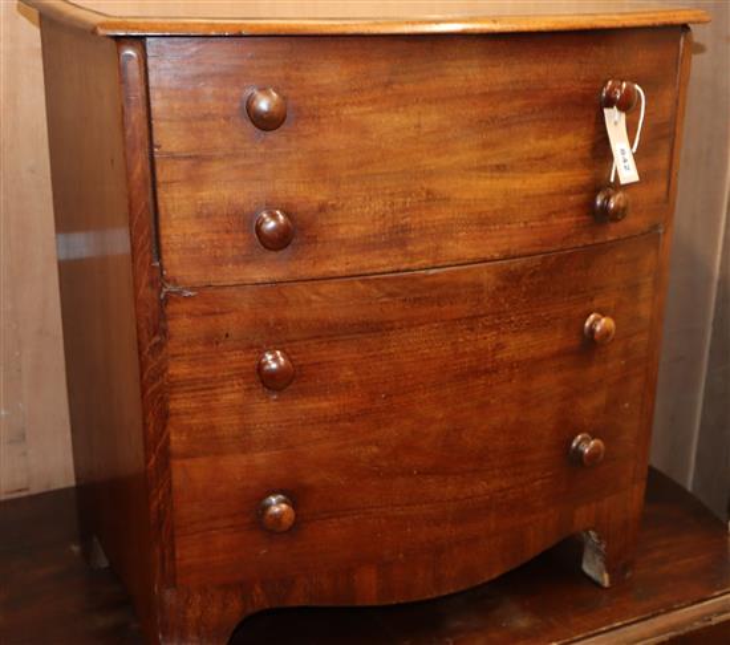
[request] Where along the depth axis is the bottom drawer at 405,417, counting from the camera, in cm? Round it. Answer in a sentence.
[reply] The photo places the bottom drawer at 405,417 at a depth of 183 centimeters.
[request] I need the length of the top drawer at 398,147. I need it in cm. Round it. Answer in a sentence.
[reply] In the real world, the longest dimension of the top drawer at 398,147 is about 55 centimeters.
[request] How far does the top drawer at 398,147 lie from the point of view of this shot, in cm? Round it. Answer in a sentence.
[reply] The range from the camera to the top drawer at 398,147 is 173 centimeters.
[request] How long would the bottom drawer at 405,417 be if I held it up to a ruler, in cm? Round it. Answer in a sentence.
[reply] Based on the photo, the length of the bottom drawer at 405,417 is estimated at 54 centimeters.
